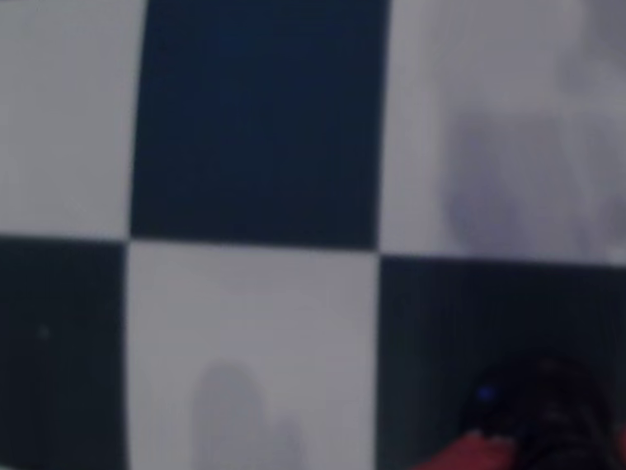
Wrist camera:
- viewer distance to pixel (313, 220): 13.0 cm
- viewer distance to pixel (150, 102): 13.8 cm
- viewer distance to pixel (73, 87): 14.2 cm
